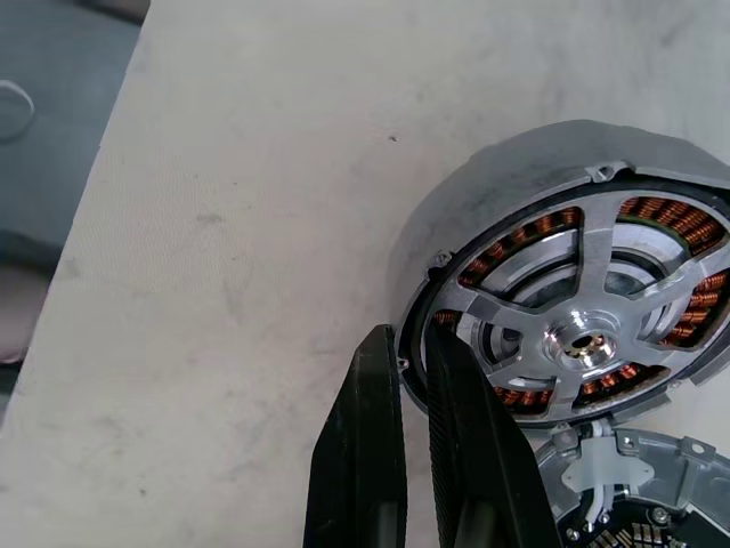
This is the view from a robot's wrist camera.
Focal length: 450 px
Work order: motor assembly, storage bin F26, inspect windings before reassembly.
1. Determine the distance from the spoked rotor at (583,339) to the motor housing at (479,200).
My estimate is 42 millimeters.
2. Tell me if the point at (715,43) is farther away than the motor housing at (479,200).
yes
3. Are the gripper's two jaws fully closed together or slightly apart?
Slightly apart
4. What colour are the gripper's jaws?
Black
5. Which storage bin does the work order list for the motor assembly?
The work order lists storage bin F26.
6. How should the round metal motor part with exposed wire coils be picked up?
By its outer rim, avoiding the coils
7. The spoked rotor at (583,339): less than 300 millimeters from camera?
yes
